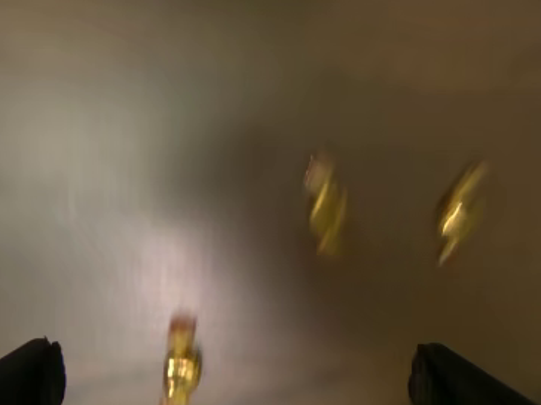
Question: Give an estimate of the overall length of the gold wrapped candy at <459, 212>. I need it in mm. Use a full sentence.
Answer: A ruler laid along the gold wrapped candy at <459, 212> would read about 58 mm.

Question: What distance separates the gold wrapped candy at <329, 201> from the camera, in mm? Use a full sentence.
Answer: Along the camera's viewing axis, the gold wrapped candy at <329, 201> is 288 mm out.

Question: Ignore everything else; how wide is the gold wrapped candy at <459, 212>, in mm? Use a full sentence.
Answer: The real-world width of the gold wrapped candy at <459, 212> is close to 24 mm.

